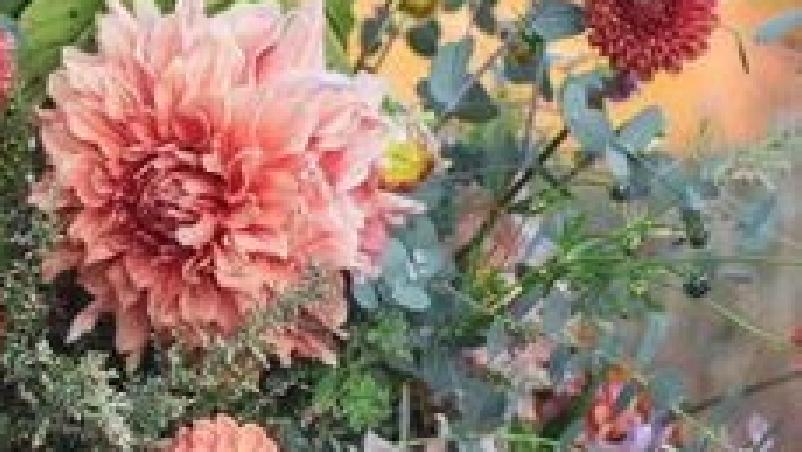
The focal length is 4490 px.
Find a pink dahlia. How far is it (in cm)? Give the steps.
Pixel: (208, 169)
Edges: (71, 334), (320, 5)
Apparent span = sqrt((320 - 71)^2 + (334 - 5)^2) = 413 px
True span ≈ 16.0 cm
Distance = focal length * true span / apparent span = 4490 * 16.0 / 413 = 173.9 cm
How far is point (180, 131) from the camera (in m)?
1.732
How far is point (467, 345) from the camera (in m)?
1.850
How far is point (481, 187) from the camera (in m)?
1.933
